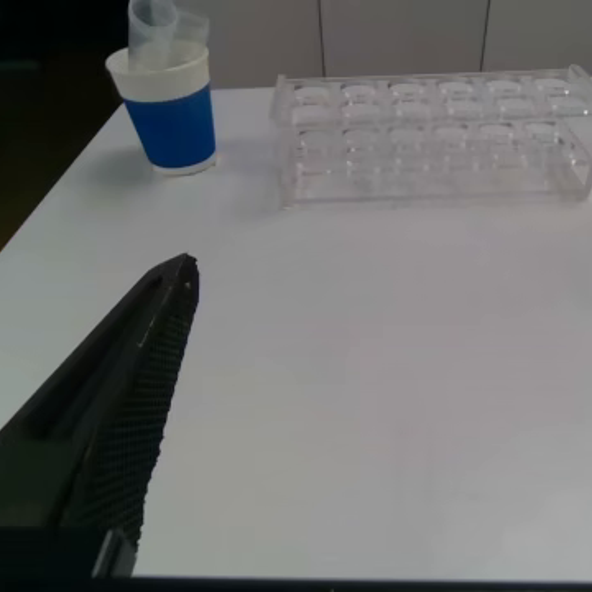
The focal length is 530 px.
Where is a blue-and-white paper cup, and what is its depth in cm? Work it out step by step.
Location: (165, 96)
Opposite edges: (129, 113), (211, 107)
Size in pixels = sqrt((211 - 129)^2 + (113 - 107)^2) = 82 px
Actual size: about 6.3 cm
Depth = focal length * actual size / size in pixels = 530 * 6.3 / 82 = 40.7 cm
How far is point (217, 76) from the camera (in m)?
1.230
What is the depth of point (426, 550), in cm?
21.9
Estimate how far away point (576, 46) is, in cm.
114.9
